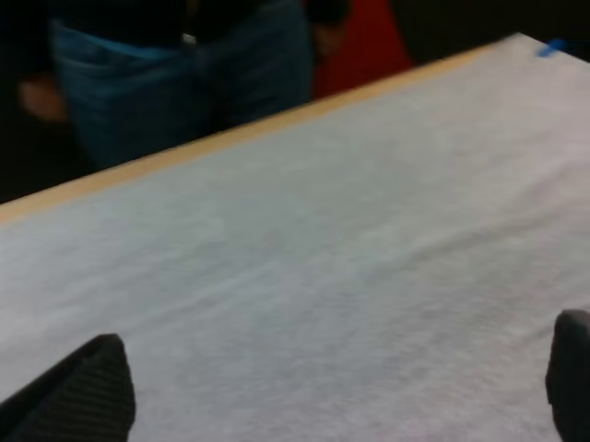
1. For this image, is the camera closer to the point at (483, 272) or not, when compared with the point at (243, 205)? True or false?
True.
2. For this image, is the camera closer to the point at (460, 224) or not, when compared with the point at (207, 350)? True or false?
False.
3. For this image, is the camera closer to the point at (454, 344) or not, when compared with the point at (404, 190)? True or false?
True.
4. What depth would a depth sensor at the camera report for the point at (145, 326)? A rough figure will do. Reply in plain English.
The point at (145, 326) has a depth from the camera of 45 cm.
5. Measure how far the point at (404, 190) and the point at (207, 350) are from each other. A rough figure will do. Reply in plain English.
distance from the point at (404, 190) to the point at (207, 350) is roughly 24 cm
